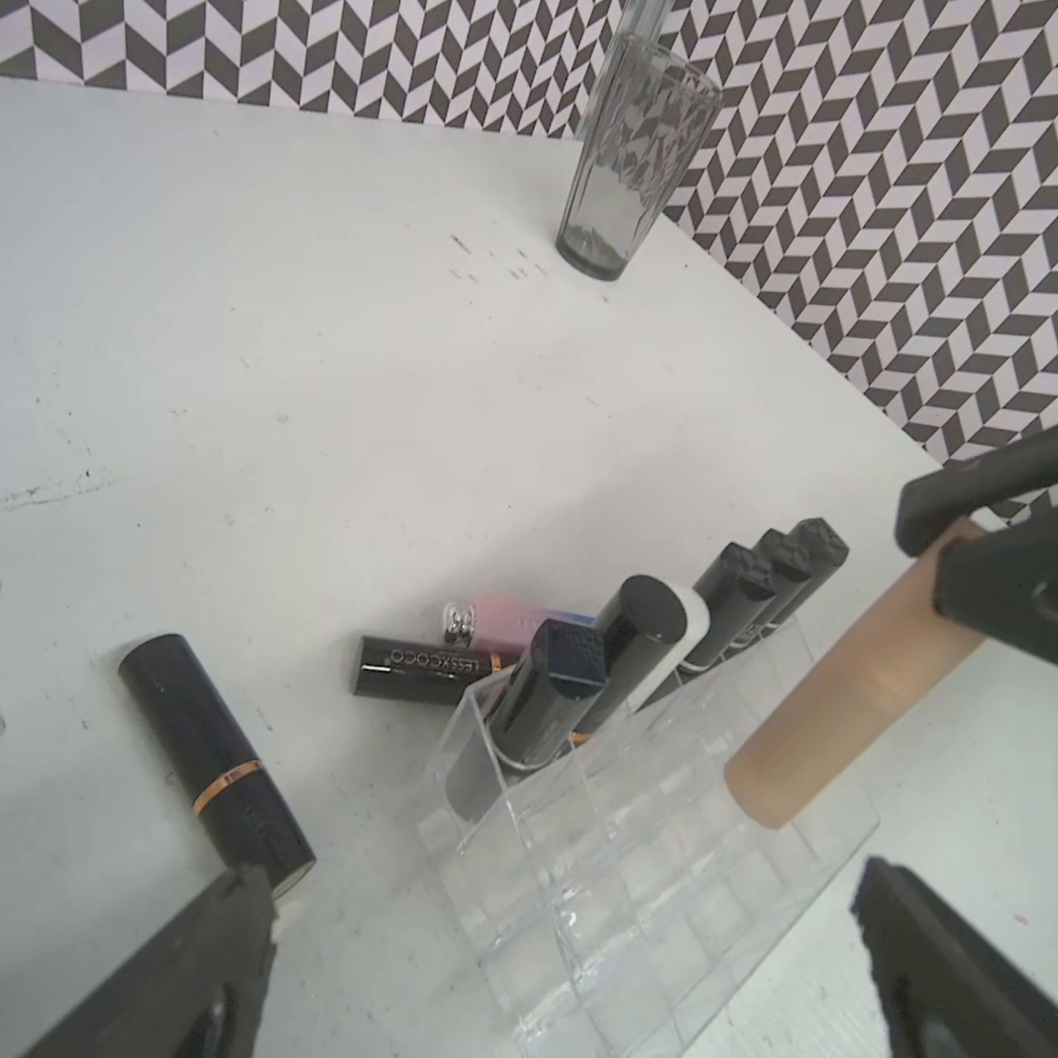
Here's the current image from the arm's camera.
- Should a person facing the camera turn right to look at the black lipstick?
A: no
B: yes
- B: yes
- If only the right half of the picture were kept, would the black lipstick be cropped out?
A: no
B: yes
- B: yes
